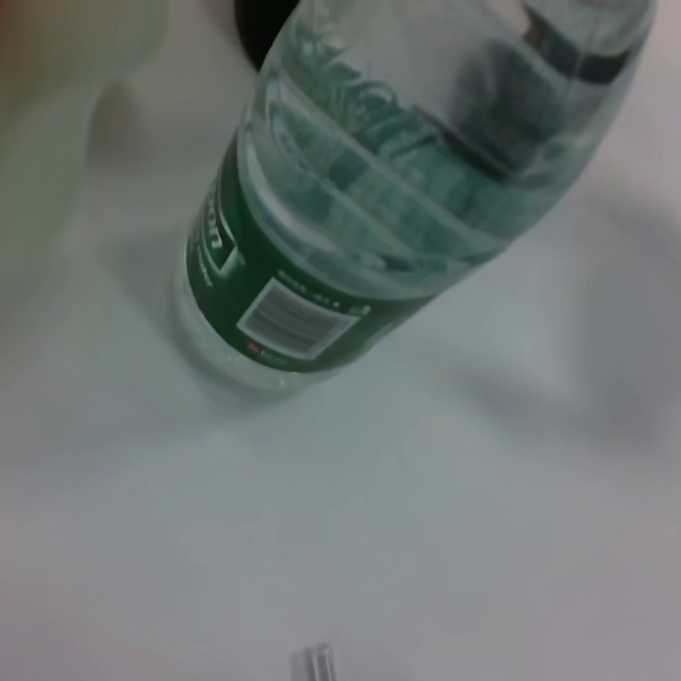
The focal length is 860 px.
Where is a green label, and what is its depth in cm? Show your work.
Location: (236, 291)
Endpoints: (199, 218), (365, 350)
Size in pixels = √((365 − 199)² + (350 − 218)²) = 212 px
Physical size ≈ 5.2 cm
Distance = focal length × physical size / size in pixels = 860 × 5.2 / 212 = 21.1 cm
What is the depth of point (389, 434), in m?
0.26
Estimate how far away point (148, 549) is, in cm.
23.0
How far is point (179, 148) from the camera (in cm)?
27.0
